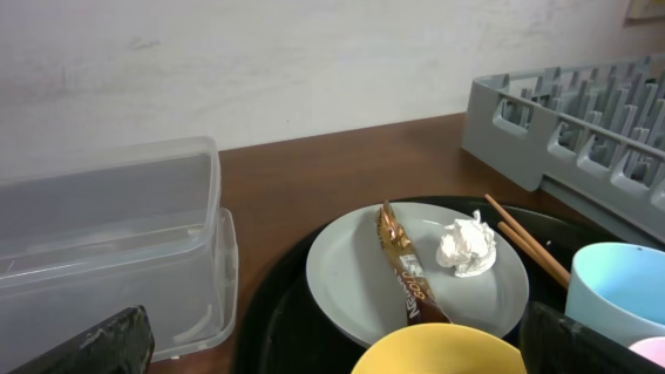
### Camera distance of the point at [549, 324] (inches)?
Relative to the camera, the point at [549, 324] sits at a depth of 3.2in.

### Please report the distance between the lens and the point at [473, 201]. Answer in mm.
The distance from the camera to the point at [473, 201] is 417mm.

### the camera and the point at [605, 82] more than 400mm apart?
Yes.

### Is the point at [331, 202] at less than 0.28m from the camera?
No.

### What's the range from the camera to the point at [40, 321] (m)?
The point at [40, 321] has a depth from the camera of 0.231m.

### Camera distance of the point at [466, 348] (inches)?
The depth of the point at [466, 348] is 9.2in.

